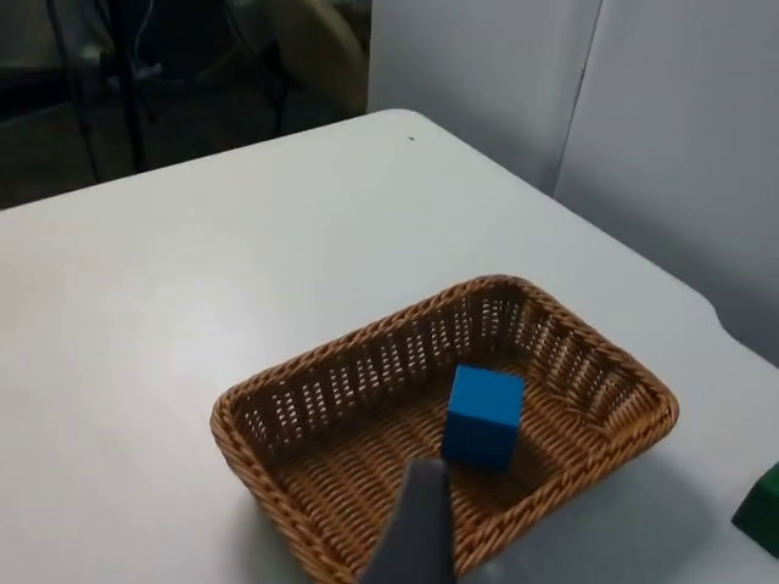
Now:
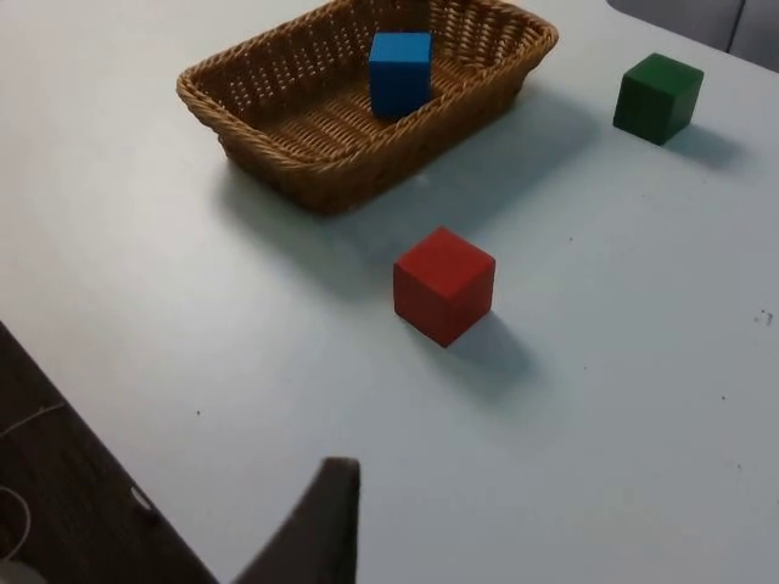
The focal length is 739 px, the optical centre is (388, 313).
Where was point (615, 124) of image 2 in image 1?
[734, 522]
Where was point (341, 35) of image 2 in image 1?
[415, 343]
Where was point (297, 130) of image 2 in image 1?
[348, 468]
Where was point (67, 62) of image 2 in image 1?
[97, 304]
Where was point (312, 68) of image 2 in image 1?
[375, 379]
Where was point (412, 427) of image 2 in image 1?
out of view
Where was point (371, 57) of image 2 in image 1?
[453, 404]
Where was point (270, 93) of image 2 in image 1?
[323, 409]
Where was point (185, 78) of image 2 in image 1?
[224, 406]
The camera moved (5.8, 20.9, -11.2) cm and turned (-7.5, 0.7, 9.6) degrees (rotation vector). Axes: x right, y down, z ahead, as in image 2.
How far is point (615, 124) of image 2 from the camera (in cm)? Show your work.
Same point in image 1: (734, 522)
Lens distortion: small
Without the rotation = (734, 522) rotated by (7.5, -0.7, -9.6) degrees = (737, 363)
Disparity in y = 363 - 124 = 239 px
Pixels from centre = 363 - 313 = 50 px
Depth = (focal length * move down - pixels from centre * move ahead) / disparity = (739 * 20.9 - 50 * (-11.2)) / 239 = (15445.1 - (-560)) / 239 = 16005.1 / 239 = 67.0 cm
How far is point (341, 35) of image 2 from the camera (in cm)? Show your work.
Same point in image 1: (415, 343)
Lens distortion: small
Without the rotation = (415, 343) rotated by (7.5, -0.7, -9.6) degrees = (403, 242)
Disparity in y = 242 - 35 = 207 px
Pixels from centre = 242 - 313 = -71 px
Depth = (focal length * move down - pixels from centre * move ahead) / disparity = (739 * 20.9 - (-71) * (-11.2)) / 207 = (15445.1 - 795.2) / 207 = 14649.9 / 207 = 70.8 cm
